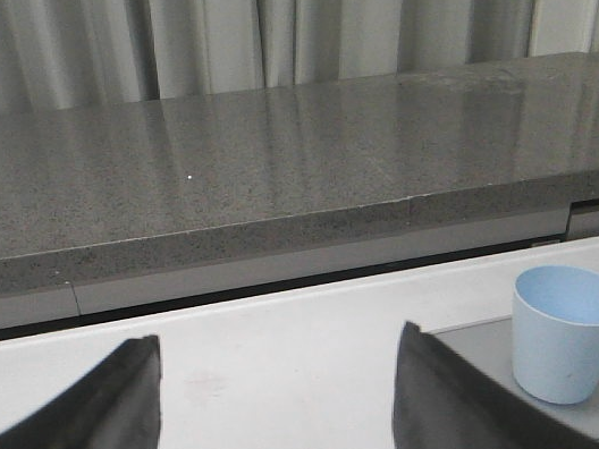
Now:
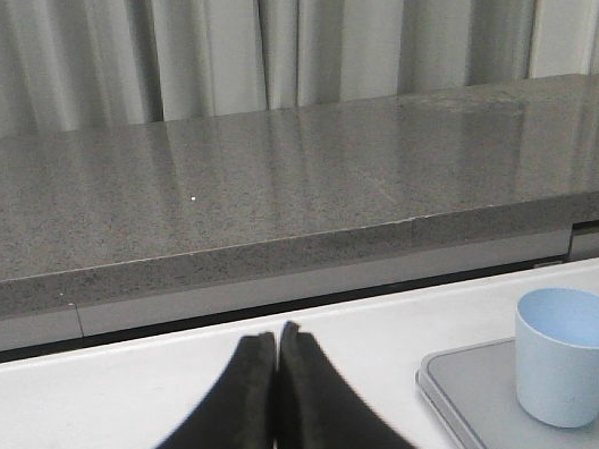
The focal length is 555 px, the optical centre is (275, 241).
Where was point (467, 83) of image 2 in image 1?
[467, 60]
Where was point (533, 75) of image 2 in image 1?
[534, 52]
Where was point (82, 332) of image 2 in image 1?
[78, 311]
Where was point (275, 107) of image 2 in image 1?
[272, 85]
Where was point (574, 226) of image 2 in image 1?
[573, 205]
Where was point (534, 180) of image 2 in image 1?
[534, 159]
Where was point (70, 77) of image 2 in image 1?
[65, 54]
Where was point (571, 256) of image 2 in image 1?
[569, 235]
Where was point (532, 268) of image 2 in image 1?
[530, 247]
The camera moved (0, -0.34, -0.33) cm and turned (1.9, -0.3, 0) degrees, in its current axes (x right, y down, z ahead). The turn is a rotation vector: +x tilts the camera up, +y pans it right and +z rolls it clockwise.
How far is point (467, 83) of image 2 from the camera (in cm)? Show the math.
In image 1: (467, 60)
Lens distortion: small
Corrected for the turn = (467, 60) rotated by (-1.9, 0.3, 0) degrees = (468, 80)
Shift in y = 80 - 83 = -3 px, too small to triangulate
Estimated depth ~ 124.6 cm
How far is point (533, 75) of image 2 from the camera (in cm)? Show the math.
In image 1: (534, 52)
Lens distortion: small
Corrected for the turn = (534, 52) rotated by (-1.9, 0.3, 0) degrees = (535, 72)
Shift in y = 72 - 75 = -3 px, too small to triangulate
Estimated depth ~ 125.7 cm
